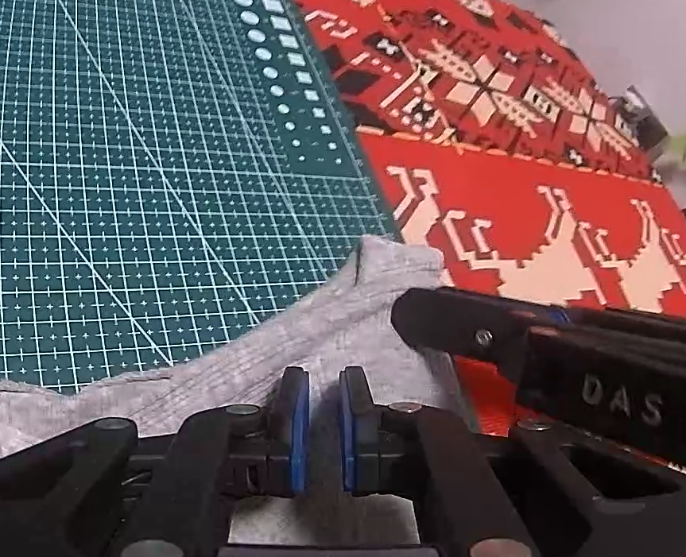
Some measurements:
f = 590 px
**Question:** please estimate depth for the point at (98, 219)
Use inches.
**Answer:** Roughly 7.3 in

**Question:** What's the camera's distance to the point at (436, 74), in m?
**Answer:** Roughly 0.359 m

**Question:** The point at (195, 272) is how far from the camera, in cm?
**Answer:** Roughly 19.4 cm

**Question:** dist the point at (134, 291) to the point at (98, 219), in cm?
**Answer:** Roughly 2.9 cm

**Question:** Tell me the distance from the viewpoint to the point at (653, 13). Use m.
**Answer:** Roughly 1.125 m

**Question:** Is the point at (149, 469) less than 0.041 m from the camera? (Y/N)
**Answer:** N

